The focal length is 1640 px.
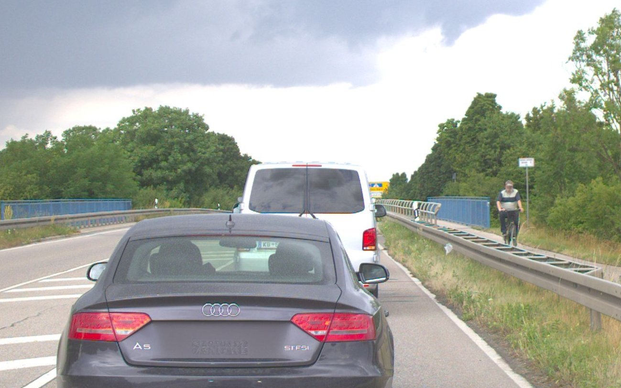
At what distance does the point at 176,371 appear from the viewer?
8073 millimetres

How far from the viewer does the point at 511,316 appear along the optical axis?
18.4 metres

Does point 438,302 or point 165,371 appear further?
point 438,302

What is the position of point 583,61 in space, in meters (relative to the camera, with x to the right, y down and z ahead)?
(7.21, -3.46, 43.15)

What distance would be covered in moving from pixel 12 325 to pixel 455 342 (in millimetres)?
5254

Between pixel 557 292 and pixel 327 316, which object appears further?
pixel 557 292

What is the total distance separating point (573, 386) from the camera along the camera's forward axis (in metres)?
12.5

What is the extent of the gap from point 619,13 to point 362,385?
36.7 m

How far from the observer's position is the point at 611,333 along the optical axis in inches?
608

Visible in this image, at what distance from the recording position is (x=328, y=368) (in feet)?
26.4

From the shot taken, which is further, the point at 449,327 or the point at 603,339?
the point at 449,327

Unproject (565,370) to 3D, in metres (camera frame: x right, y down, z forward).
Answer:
(2.07, 1.42, 13.23)

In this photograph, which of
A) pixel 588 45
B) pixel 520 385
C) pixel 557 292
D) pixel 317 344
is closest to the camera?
pixel 317 344

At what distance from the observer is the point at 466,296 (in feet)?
76.5

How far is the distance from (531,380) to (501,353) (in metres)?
2.30

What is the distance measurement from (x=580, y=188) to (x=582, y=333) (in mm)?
42454

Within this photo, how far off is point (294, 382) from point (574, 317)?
9.45 metres

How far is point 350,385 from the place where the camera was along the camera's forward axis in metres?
8.06

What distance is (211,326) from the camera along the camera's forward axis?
26.5 feet

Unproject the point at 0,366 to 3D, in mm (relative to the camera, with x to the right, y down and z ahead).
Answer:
(-2751, 1518, 14568)

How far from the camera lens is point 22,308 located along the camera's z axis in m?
21.5

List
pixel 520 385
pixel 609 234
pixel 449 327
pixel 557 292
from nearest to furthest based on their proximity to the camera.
pixel 520 385, pixel 449 327, pixel 557 292, pixel 609 234

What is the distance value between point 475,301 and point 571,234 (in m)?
27.9
